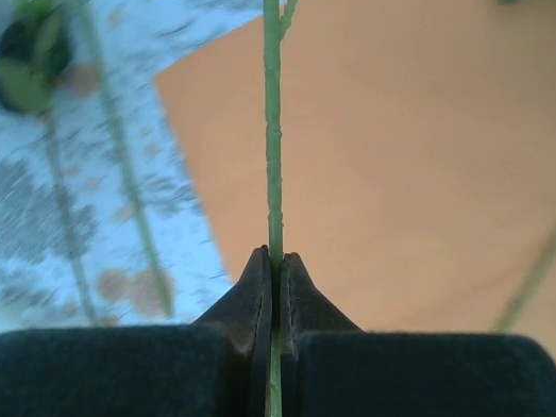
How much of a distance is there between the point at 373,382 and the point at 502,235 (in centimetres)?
32.1

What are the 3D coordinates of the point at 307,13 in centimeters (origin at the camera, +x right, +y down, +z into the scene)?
(2.6, -17.1, 36.3)

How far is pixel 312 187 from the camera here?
0.349 meters

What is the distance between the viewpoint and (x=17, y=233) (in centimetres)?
41.6

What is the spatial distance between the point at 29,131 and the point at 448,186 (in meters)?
0.402

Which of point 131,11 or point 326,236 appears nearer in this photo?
point 326,236

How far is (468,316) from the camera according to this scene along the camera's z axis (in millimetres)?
311

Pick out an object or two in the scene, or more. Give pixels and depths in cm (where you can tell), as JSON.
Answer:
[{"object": "thin green stem", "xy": [272, 114]}, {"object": "paper", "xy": [400, 167], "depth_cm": 33.2}]

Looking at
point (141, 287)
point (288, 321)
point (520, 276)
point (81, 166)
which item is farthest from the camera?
point (81, 166)

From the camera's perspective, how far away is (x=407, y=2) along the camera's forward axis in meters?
0.343

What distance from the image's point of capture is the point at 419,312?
319mm

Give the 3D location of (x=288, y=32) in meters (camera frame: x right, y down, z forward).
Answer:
(0.009, -0.155, 0.366)

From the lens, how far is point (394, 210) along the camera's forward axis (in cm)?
33.1

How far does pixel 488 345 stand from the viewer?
0.110ft

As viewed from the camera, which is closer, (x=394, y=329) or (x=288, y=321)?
(x=288, y=321)

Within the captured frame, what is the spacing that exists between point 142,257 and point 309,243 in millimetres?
154

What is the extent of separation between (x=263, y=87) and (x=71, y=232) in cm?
22.7

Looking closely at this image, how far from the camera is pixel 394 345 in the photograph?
1.33 inches
